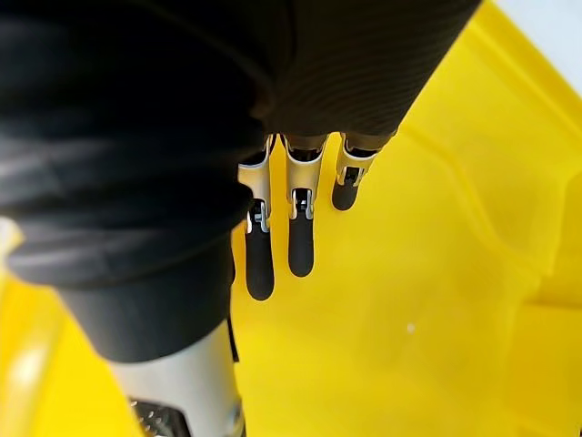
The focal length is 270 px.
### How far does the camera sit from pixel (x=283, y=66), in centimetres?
5.3 centimetres

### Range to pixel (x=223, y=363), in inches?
2.6 inches

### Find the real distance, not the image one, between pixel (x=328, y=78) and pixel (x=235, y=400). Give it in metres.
0.083 metres

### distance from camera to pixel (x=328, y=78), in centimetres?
6.0 centimetres

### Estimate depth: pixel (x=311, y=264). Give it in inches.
6.0 inches

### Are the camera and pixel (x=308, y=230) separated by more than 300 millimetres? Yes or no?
no

